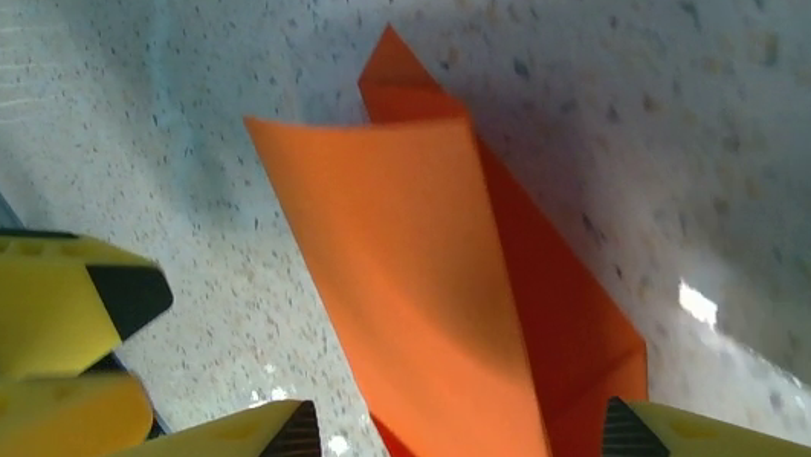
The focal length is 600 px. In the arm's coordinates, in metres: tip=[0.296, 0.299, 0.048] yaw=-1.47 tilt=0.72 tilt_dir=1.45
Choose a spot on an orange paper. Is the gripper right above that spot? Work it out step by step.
Orange paper: pixel (489, 349)
Spot straight below the gripper: (512, 388)
Gap right in the image ≈ -0.004 m
Gap up in the image ≈ 0.006 m
Image right, in the arm's axes = (cos(yaw), sin(yaw)) = (cos(-1.47), sin(-1.47)) = (0.101, -0.995)
Image up, in the arm's axes = (-sin(yaw), cos(yaw)) = (0.995, 0.101)
Move = gap right × image right + gap up × image up = -0.004 × (0.101, -0.995) + 0.006 × (0.995, 0.101) = (0.006, 0.005) m
New position = tip + move = (0.296, 0.299) + (0.006, 0.005) = (0.302, 0.304) m
Length of the move = √(0.006² + 0.005²) = 0.008 m
Lined up (within 0.02 m)? 0.008 < 0.02, so yes
